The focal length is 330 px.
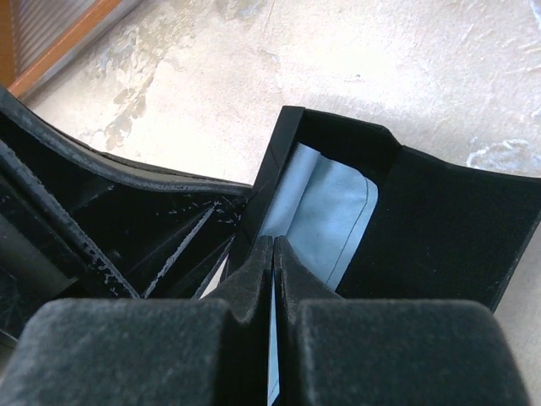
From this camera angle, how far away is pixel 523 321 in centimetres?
11.3

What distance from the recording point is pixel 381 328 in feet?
0.107

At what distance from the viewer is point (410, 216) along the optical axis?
12.5cm

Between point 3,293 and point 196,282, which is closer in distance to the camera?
point 3,293

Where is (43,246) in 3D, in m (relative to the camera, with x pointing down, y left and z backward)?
(0.010, 0.058, -0.082)

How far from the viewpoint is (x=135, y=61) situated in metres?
0.265

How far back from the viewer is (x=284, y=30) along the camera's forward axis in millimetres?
184

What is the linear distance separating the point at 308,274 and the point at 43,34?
446 mm

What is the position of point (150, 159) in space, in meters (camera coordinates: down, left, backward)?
(-0.035, 0.092, -0.241)

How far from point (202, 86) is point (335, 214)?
5.20 inches

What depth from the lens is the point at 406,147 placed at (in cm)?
13.1

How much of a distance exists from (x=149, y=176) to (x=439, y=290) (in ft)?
0.353

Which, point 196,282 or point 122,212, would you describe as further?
point 196,282

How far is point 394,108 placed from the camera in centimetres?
14.5

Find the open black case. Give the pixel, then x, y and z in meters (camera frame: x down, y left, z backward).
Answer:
(439, 229), at (0.008, -0.058, -0.116)

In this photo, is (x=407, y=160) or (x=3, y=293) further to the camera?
(x=407, y=160)

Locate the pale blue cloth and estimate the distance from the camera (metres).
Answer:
(325, 212), 0.147 metres

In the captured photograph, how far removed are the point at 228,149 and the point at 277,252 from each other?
97 mm

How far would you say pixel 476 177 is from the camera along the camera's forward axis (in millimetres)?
112
